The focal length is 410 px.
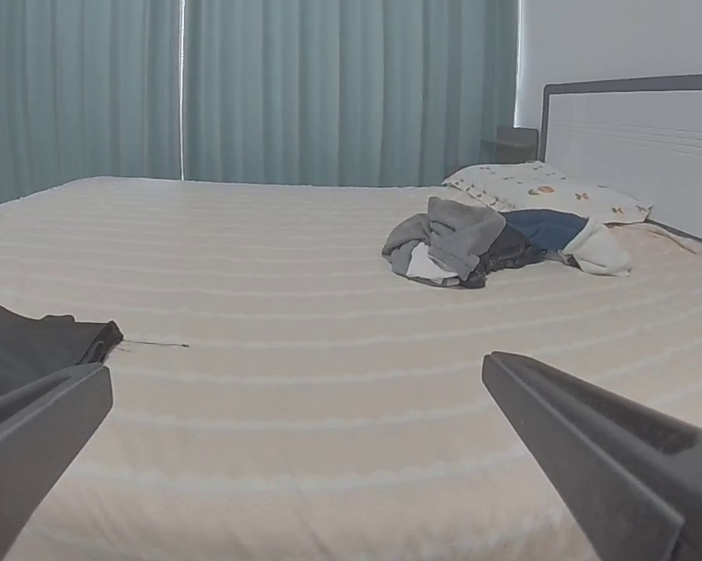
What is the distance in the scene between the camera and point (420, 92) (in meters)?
1.834

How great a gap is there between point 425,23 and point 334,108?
61.6 cm

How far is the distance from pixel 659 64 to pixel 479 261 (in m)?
0.949

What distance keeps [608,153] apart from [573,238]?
691 mm

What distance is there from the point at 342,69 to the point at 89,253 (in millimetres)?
1457

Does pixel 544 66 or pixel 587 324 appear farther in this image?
pixel 544 66

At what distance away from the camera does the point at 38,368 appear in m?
0.396

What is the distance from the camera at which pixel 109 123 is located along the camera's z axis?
1.706m

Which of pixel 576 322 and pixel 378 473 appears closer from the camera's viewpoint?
pixel 378 473

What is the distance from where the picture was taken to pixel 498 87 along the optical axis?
6.155ft

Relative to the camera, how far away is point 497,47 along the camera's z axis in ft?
5.852

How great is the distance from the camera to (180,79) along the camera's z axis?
1.666 m

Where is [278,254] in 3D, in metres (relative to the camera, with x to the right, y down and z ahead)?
(-0.154, -0.053, 0.875)

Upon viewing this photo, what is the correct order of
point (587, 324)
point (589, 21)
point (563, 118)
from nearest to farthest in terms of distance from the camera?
point (587, 324), point (589, 21), point (563, 118)

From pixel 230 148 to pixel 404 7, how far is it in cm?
109.3

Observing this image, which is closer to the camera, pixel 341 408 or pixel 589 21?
pixel 341 408

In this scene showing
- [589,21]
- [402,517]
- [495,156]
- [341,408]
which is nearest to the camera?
[402,517]

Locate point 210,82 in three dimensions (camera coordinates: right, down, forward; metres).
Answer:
(-0.659, -0.917, 1.689)

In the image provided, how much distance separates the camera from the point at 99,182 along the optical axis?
4.840ft

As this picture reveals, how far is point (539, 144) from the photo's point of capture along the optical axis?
1.692m

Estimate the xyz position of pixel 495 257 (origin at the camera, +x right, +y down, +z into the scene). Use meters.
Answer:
(0.298, -0.039, 0.843)

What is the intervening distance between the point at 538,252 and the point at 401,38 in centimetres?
135.9

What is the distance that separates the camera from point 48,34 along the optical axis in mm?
1462
